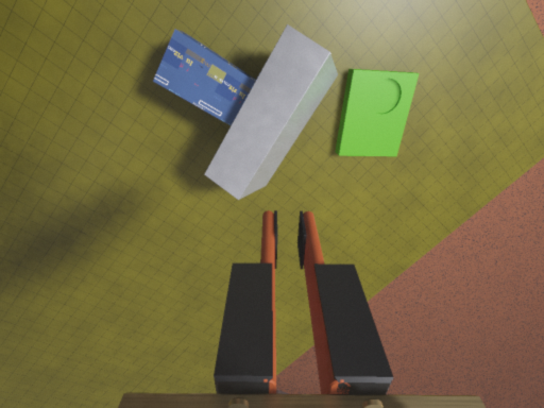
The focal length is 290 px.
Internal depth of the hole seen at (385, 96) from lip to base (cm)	0.4
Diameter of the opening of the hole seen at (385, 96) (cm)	4.1
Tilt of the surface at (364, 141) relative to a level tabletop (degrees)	0
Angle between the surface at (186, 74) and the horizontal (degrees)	0
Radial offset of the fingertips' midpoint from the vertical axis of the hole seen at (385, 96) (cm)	16.5
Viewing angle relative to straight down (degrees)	29
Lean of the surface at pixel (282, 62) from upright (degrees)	61
